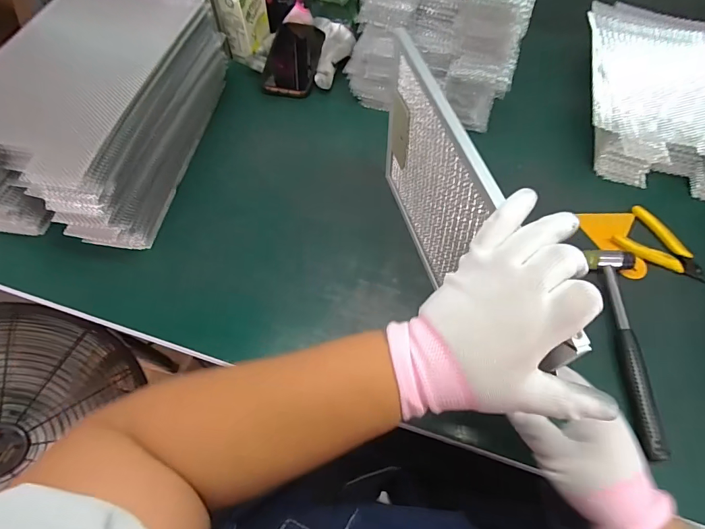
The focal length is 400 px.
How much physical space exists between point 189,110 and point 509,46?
1.433ft

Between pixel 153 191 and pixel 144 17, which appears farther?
pixel 144 17

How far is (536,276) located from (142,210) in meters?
0.46

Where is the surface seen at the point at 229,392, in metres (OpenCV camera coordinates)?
(-0.081, 0.085, 0.261)

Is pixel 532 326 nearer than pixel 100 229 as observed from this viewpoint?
Yes

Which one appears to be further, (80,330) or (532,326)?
(80,330)

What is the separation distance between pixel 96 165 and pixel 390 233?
1.130 feet

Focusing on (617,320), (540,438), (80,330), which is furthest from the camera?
(80,330)

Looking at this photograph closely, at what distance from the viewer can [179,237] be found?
532 mm

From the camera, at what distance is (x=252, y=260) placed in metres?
0.52

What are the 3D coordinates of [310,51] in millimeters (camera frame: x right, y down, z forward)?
(-82, -423, 812)

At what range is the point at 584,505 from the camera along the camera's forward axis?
0.28 meters

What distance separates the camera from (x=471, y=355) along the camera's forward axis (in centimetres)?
24.2

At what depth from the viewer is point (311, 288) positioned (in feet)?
1.60

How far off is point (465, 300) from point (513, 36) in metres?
0.41

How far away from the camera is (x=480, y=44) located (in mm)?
506

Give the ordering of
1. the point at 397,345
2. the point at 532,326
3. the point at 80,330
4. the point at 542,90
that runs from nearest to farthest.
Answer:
the point at 532,326 → the point at 397,345 → the point at 542,90 → the point at 80,330

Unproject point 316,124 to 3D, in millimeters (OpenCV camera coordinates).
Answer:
(-57, -227, 658)

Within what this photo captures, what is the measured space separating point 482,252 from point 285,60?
707 millimetres

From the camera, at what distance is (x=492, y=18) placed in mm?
470

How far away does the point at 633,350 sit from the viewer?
0.42 m

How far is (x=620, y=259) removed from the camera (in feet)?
1.57

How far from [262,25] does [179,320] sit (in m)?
0.52
